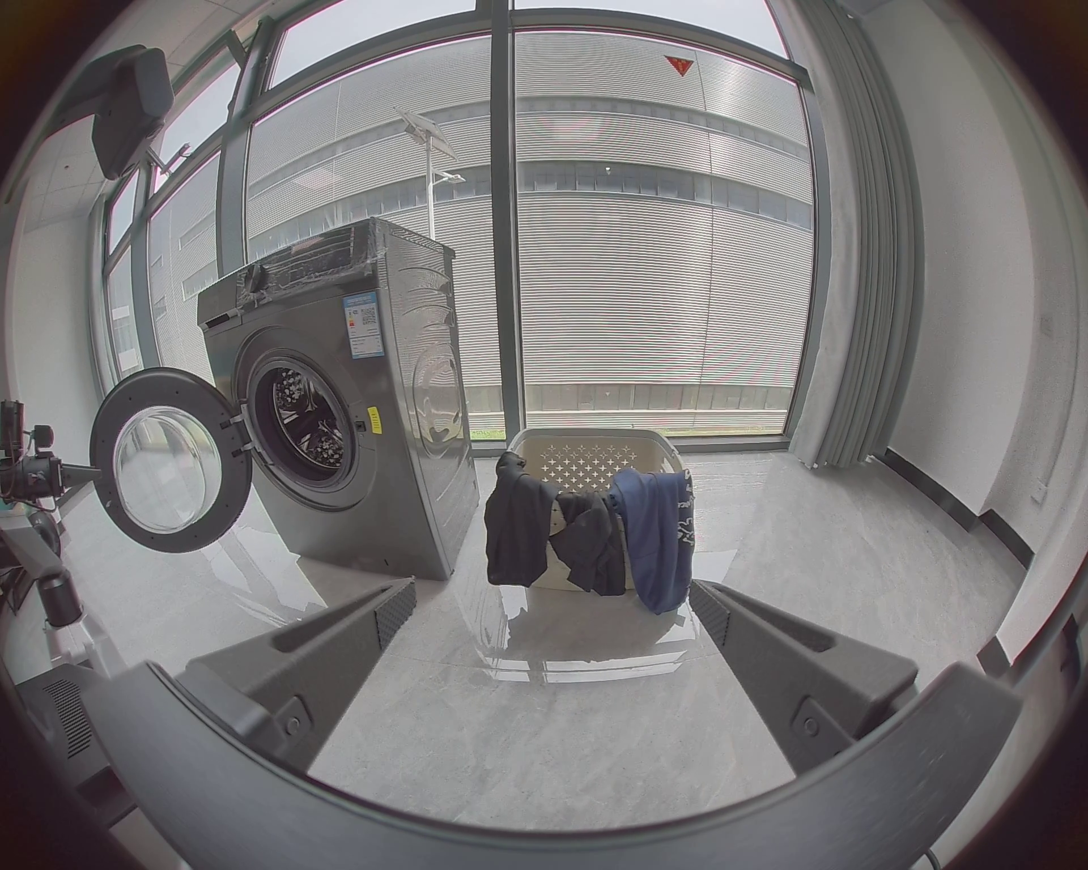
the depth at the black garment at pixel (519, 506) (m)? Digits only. 0.546
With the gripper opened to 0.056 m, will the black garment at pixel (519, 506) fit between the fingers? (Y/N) N.
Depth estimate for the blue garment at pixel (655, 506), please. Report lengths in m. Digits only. 0.518
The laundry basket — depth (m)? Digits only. 0.806
